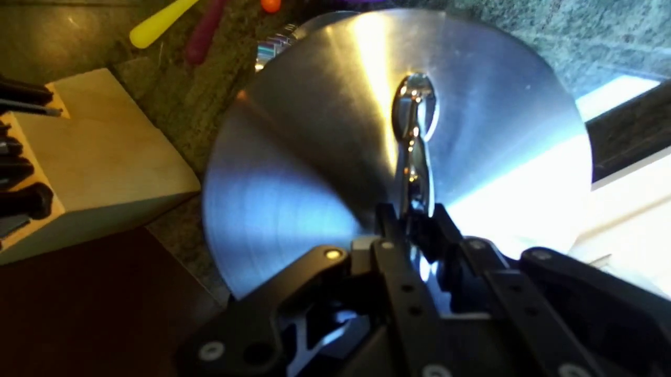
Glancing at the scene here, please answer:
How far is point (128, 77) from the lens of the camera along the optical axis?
46.2 centimetres

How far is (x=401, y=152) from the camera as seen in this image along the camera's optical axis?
163 millimetres

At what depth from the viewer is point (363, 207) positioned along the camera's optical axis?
0.572 feet

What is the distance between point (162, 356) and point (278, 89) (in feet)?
1.442

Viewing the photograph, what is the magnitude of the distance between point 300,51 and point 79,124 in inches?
11.76

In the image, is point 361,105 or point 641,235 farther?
point 641,235

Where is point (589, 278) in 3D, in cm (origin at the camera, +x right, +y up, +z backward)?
(7.1, -2.5, -10.9)

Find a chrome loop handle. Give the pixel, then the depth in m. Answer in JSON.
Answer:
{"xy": [417, 157], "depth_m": 0.158}

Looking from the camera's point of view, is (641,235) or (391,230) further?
(641,235)

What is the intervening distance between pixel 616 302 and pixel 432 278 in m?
0.061

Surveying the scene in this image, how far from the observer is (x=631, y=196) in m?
0.485

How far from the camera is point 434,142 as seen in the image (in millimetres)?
170

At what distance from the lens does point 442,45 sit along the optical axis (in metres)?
0.165

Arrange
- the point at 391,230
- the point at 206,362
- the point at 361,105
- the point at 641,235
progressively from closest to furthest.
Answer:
the point at 206,362 < the point at 391,230 < the point at 361,105 < the point at 641,235

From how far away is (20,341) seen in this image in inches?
13.41

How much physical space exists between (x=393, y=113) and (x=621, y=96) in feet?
1.663

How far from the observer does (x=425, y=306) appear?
9.1 centimetres

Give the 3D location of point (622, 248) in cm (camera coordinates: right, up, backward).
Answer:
(36.3, -7.5, -49.2)
